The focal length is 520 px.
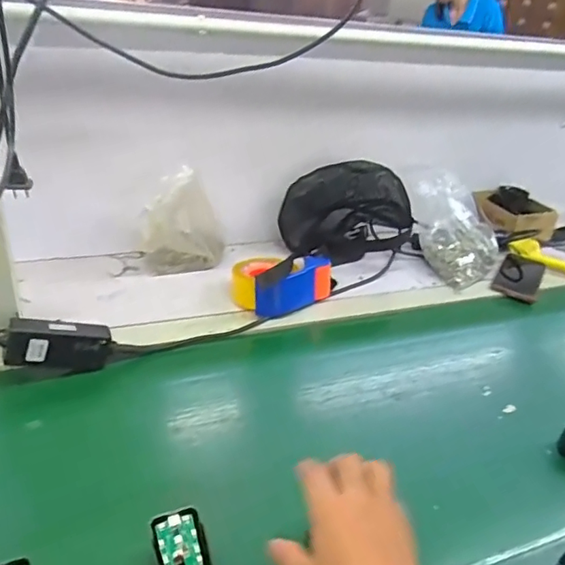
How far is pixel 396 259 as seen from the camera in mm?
1003

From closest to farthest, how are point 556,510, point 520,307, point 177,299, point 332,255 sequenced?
point 556,510 < point 177,299 < point 520,307 < point 332,255

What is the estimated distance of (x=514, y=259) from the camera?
108.1cm

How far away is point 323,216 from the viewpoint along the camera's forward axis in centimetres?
101.2

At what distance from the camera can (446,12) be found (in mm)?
2429

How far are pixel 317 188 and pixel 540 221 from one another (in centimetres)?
53.8

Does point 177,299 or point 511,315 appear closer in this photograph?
point 177,299

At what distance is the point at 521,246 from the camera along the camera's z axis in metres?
1.082

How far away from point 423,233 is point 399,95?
1.046m

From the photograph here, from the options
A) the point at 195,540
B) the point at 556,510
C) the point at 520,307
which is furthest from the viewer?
the point at 520,307

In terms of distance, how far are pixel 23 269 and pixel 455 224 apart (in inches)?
29.87

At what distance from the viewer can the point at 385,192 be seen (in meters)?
0.972

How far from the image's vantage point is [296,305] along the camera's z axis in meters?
0.815

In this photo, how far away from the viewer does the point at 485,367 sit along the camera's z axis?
736 millimetres

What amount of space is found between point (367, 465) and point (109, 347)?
37.2 cm

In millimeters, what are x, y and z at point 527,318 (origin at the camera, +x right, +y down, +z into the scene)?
(432, 64, 916)

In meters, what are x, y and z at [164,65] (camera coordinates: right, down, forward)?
(-0.148, -0.271, 0.649)

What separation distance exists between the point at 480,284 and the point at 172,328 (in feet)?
1.860

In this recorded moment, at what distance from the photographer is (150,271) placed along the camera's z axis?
89.0cm

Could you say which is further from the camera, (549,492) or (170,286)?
(170,286)

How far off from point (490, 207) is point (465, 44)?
0.616m

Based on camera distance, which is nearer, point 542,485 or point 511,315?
point 542,485

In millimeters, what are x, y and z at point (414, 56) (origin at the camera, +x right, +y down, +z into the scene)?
(403, -688, 1581)
